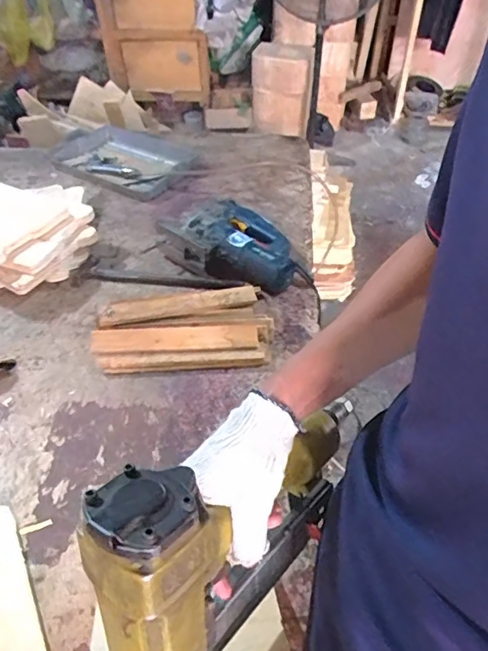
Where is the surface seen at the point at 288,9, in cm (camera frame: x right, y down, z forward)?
(17.1, -121.4, 196.7)

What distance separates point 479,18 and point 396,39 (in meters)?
0.372

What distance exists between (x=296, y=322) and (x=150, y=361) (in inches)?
9.59

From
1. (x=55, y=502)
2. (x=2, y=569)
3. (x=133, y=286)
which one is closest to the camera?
(x=2, y=569)

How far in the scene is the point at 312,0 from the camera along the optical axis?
6.129 ft

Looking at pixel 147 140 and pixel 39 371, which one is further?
pixel 147 140

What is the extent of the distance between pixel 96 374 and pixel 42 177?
1.961 feet

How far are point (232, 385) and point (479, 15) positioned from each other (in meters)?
2.367

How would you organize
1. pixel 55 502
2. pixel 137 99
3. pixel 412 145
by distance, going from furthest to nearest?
pixel 412 145 → pixel 137 99 → pixel 55 502

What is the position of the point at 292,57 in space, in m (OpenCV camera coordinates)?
(0.203, -1.112, 2.120)

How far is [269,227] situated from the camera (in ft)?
3.082

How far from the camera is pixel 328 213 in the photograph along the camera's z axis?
179.4 centimetres

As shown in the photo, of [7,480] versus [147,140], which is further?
[147,140]

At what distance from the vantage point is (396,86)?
2439 millimetres

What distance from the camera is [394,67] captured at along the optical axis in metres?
2.397

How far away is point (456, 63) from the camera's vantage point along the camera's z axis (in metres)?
2.342

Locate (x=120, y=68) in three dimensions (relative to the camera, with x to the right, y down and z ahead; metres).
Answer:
(-0.540, -1.124, 2.239)

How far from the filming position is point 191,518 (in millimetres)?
307

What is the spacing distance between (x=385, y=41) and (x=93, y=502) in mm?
2606

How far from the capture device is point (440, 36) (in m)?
2.209

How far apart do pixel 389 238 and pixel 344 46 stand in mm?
903

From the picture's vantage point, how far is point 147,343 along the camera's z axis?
0.774m

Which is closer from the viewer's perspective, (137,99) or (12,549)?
(12,549)
